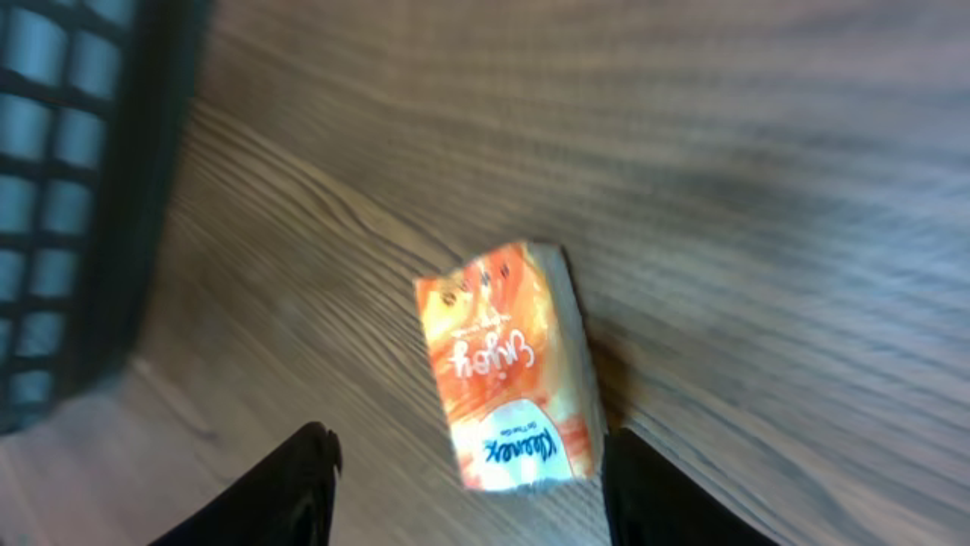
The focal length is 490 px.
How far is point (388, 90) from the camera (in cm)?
21.7
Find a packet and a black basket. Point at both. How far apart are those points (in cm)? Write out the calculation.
Packet: at (496, 310), depth ≈ 16.0 cm
Black basket: at (99, 55), depth ≈ 23.5 cm
Gap across the image ≈ 22.2 cm
Depth gap = 23.5 - 16.0 = 7.5 cm
Straight-line distance = √(gap across the image² + depth gap²) = √(22.2² + 7.5²) = 23.4 cm
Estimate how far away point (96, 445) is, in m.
0.343
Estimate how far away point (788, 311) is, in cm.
14.5
